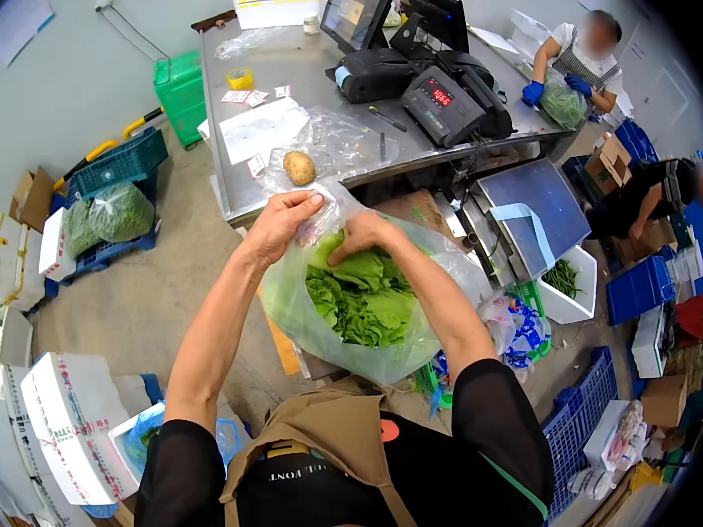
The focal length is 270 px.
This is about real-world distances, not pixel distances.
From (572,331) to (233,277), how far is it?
2.17m

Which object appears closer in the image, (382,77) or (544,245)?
(382,77)

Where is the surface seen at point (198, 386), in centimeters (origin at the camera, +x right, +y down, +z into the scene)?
(-19.0, 15.7, 27.7)

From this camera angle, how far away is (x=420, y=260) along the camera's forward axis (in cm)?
39.9

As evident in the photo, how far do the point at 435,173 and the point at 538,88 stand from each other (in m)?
0.75

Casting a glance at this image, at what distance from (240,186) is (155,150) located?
1.26m

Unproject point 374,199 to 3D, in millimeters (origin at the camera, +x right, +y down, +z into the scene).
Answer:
(111, -302, 1255)

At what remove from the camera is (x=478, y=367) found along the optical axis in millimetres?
293

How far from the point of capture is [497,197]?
970mm

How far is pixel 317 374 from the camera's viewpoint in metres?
0.73

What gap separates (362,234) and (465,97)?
577 millimetres

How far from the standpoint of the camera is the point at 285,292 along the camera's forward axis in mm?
454

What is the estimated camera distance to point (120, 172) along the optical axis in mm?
1088

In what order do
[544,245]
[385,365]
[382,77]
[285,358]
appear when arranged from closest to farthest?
1. [385,365]
2. [382,77]
3. [544,245]
4. [285,358]

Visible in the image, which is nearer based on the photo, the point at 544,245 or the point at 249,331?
the point at 544,245

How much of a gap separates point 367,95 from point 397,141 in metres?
0.19

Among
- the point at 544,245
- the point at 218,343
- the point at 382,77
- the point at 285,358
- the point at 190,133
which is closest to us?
the point at 218,343

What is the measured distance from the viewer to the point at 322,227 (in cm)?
36.0

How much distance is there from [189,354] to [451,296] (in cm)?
36.2

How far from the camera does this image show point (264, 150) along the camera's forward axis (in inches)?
27.10

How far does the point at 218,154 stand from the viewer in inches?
26.88

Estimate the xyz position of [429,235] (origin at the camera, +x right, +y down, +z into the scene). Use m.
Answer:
(0.189, -0.068, 0.637)

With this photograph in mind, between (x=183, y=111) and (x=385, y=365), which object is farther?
(x=183, y=111)
